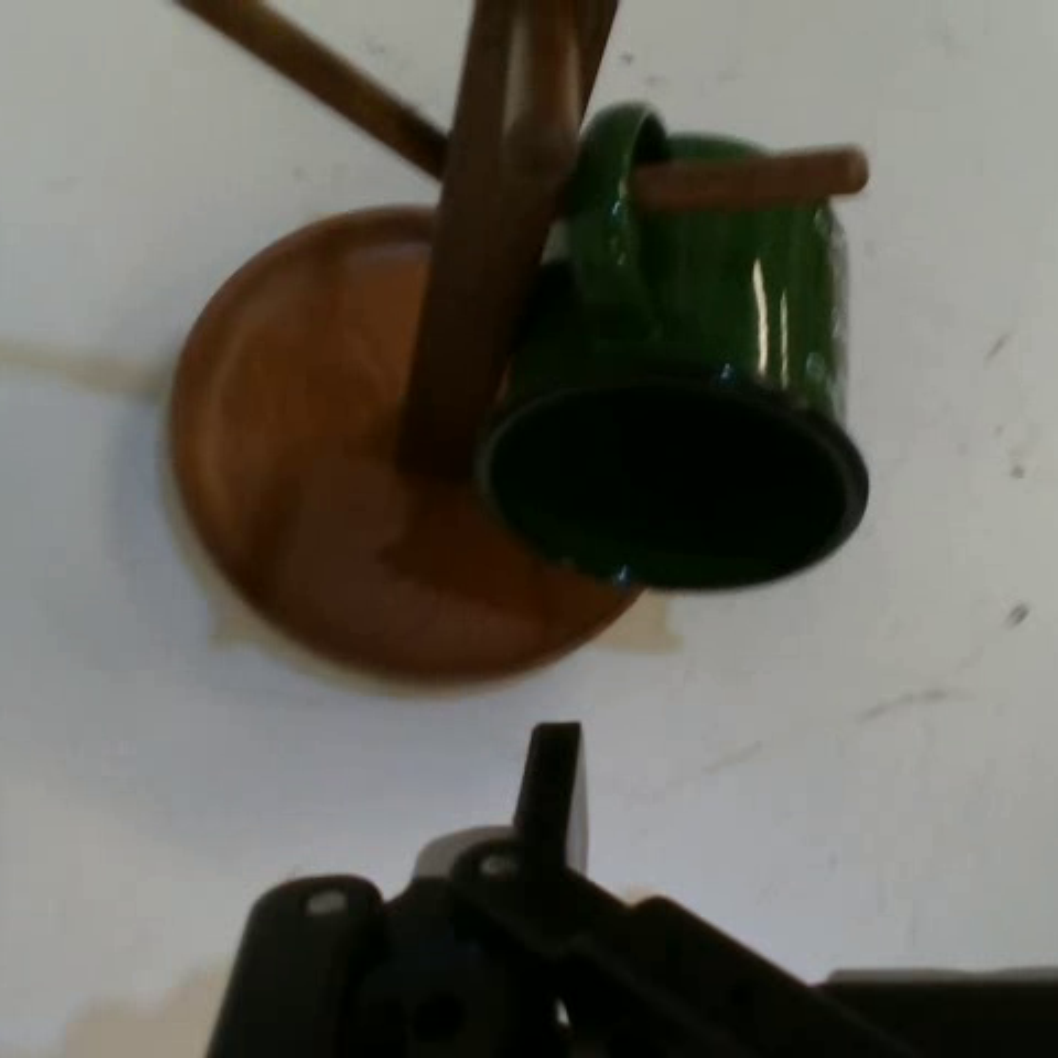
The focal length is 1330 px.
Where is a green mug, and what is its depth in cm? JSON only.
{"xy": [666, 446], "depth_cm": 33.5}
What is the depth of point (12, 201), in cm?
40.2
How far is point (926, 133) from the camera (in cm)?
49.0
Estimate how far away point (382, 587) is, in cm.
37.2
